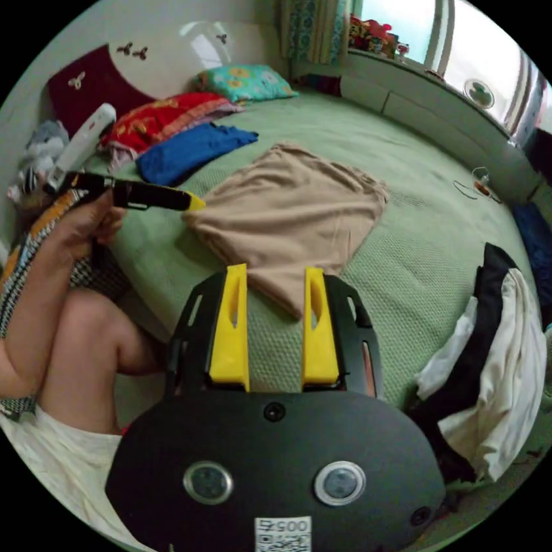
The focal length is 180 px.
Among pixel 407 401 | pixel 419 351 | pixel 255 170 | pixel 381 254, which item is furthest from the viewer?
pixel 255 170

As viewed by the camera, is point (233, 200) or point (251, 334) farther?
point (233, 200)

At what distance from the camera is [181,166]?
15.09 inches

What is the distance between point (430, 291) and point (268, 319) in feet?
0.974

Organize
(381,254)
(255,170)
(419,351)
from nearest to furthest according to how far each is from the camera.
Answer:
1. (419,351)
2. (381,254)
3. (255,170)

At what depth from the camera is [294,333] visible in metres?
0.243

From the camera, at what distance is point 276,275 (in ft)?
0.866

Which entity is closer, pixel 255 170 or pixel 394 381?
pixel 394 381

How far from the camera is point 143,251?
32.1 cm

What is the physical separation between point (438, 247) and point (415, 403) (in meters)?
0.328

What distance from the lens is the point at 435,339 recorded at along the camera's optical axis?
22.5cm

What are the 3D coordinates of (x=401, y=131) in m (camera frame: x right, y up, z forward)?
(0.764, 0.882, 0.735)

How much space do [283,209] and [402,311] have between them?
0.273 meters

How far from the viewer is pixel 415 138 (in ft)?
2.367

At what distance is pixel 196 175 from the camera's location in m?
0.395

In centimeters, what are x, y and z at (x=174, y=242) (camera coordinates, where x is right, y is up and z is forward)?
(-19.9, 6.4, 32.1)

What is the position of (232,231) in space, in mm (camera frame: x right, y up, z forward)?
(-72, 73, 292)

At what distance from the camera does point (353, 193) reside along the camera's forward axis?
343 millimetres

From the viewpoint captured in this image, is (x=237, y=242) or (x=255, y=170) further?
(x=255, y=170)

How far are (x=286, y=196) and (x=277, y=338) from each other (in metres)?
0.258

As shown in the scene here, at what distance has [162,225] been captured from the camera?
1.118ft

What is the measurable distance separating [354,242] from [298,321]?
0.173 m

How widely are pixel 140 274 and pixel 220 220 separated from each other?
0.675ft
